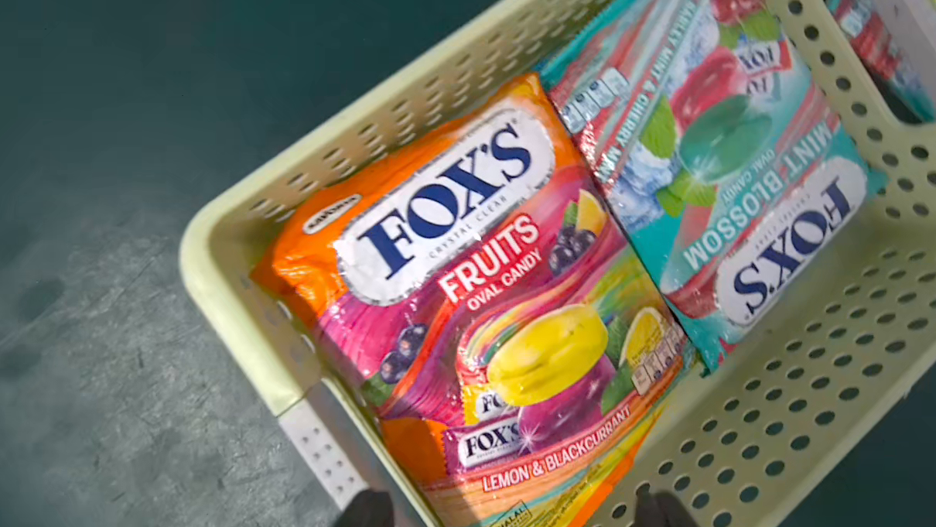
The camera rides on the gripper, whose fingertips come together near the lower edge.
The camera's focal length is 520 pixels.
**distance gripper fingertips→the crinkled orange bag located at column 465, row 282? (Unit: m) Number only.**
0.09

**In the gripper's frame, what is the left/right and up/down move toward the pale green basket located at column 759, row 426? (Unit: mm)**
121 to the right; 103 down

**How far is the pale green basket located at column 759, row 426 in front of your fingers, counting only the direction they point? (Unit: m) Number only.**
0.12

